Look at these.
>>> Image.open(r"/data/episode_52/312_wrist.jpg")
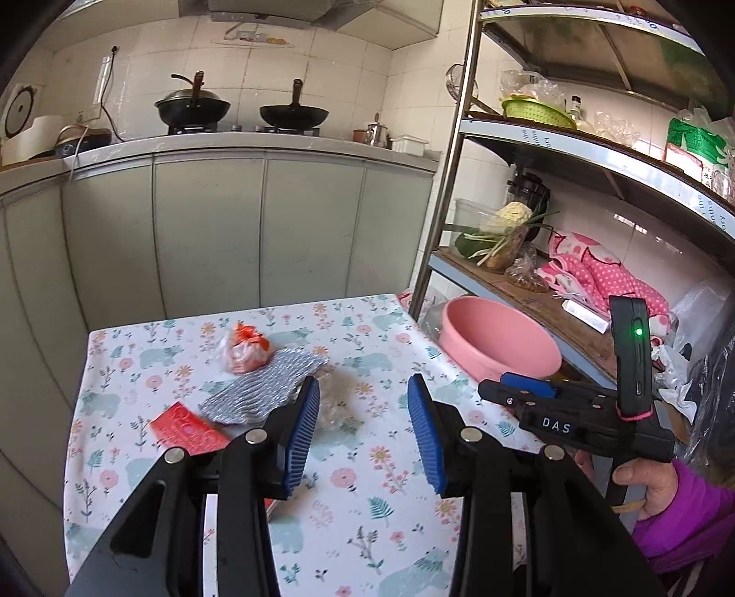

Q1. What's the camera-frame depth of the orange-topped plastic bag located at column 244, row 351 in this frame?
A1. Approximately 29.6 centimetres.

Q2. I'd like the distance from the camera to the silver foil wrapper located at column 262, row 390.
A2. Approximately 26.8 centimetres.

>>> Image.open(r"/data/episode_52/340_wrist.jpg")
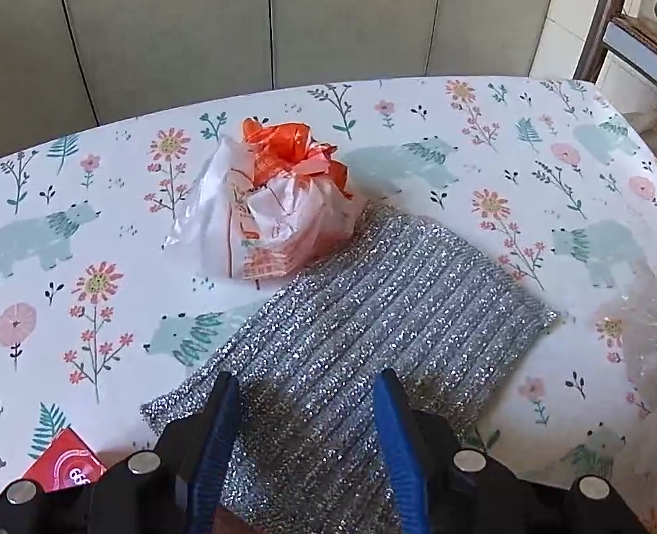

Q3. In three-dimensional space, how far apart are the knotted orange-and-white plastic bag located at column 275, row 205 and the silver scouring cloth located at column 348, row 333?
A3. Approximately 5.0 centimetres.

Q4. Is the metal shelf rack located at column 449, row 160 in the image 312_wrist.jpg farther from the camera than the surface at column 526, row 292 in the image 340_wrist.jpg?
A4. Yes.

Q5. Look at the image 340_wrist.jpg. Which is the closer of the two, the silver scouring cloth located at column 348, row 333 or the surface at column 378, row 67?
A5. The silver scouring cloth located at column 348, row 333.

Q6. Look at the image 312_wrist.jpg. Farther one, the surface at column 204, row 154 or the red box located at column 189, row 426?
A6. The surface at column 204, row 154.

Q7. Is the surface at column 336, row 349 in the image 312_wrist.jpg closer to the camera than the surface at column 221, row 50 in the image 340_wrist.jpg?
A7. Yes.

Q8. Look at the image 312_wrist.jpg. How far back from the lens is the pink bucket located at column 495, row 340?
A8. Approximately 53.2 centimetres.

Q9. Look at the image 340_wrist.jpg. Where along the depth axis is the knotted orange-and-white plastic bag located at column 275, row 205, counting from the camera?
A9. Approximately 13.7 centimetres.

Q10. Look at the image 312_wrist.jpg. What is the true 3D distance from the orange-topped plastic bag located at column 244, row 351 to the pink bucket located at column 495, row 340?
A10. Approximately 46.6 centimetres.

